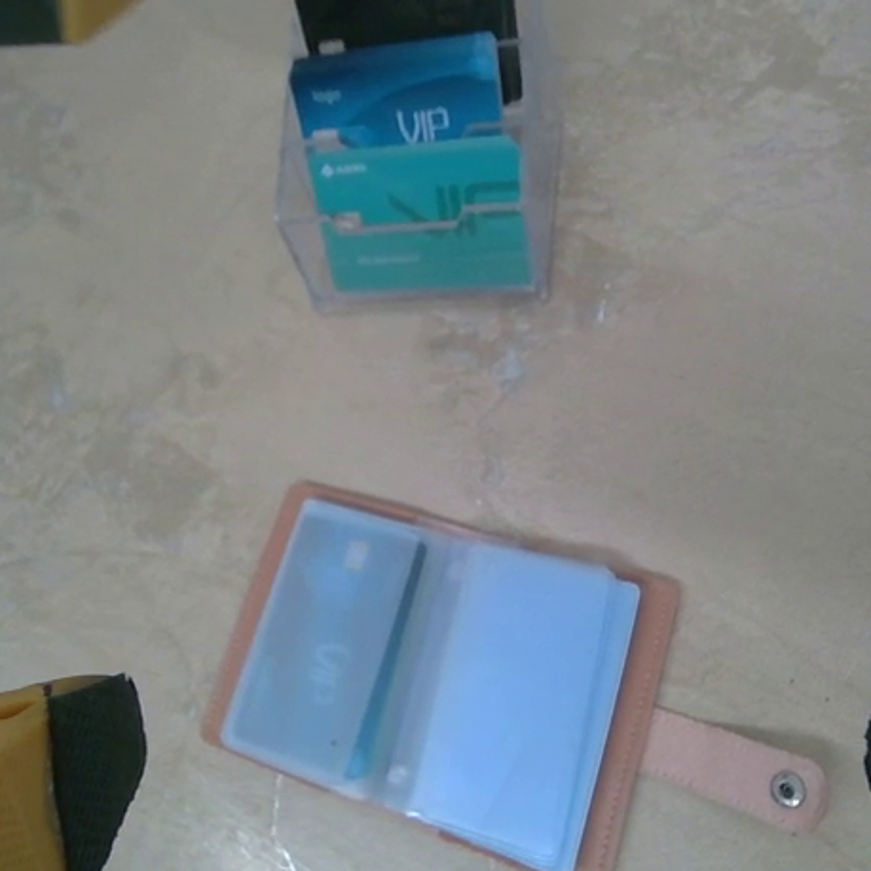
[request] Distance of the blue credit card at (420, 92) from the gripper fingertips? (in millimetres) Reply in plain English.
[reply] The distance from the fingertips to the blue credit card at (420, 92) is 264 mm.
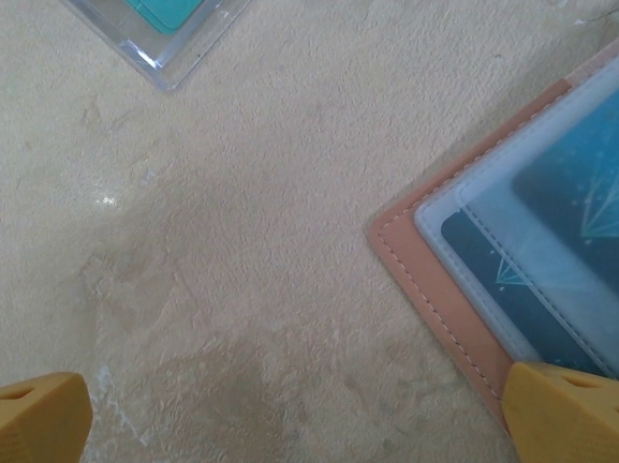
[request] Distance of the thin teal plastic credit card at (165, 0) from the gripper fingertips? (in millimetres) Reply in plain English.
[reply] The distance from the fingertips to the thin teal plastic credit card at (165, 0) is 115 mm.
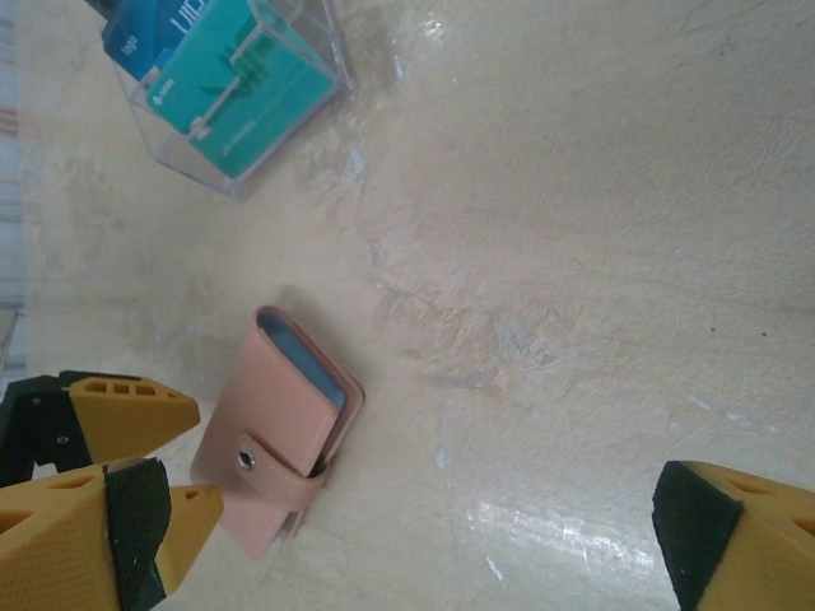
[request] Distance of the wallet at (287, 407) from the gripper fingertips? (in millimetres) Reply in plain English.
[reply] The distance from the fingertips to the wallet at (287, 407) is 140 mm.
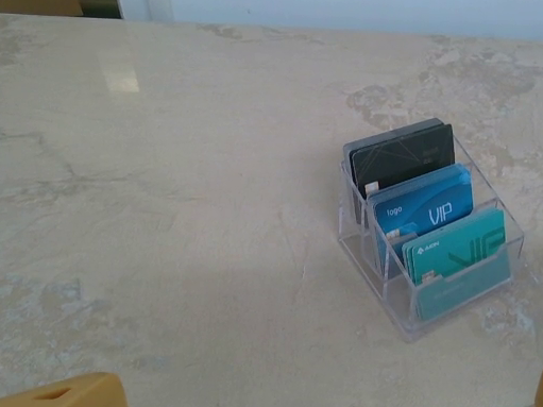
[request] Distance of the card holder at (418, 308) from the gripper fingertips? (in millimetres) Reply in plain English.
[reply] The distance from the fingertips to the card holder at (418, 308) is 195 mm.
